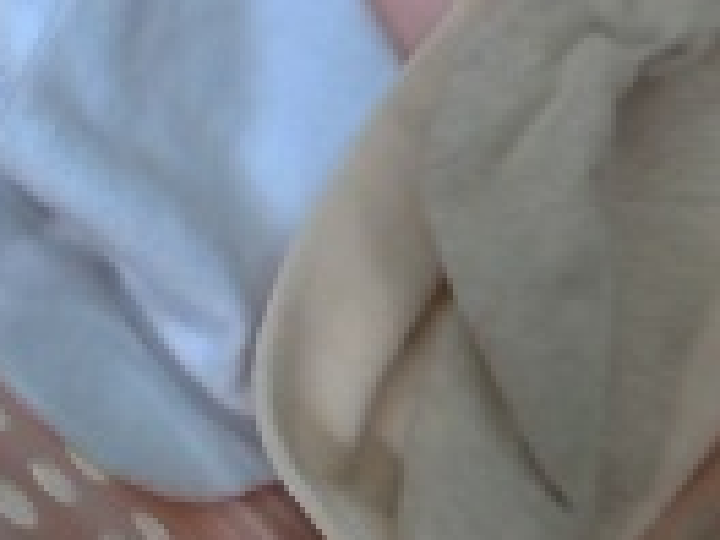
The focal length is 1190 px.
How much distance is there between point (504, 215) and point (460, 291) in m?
0.013

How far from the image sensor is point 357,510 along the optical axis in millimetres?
191

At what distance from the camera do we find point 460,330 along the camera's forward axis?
0.604ft

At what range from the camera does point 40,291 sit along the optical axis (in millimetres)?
199

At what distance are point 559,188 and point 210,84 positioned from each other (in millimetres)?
65

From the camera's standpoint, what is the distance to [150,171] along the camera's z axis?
0.186 m

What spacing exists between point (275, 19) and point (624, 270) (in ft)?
0.241

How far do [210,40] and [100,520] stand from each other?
7.9 cm

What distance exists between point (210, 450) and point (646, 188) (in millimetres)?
85

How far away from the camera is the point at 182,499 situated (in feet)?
0.668

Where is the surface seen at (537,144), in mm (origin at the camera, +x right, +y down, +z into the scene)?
(25, -18, 169)

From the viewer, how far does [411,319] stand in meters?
0.197

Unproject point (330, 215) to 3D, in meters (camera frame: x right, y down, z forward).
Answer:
(-0.005, -0.009, 0.197)

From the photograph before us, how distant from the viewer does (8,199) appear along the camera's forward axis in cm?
20.4

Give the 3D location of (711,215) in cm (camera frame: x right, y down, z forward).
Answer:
(5.8, -0.9, 19.8)

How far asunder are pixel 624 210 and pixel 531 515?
1.97 inches

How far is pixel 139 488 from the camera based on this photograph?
0.652 ft

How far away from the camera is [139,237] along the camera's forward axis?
183 mm
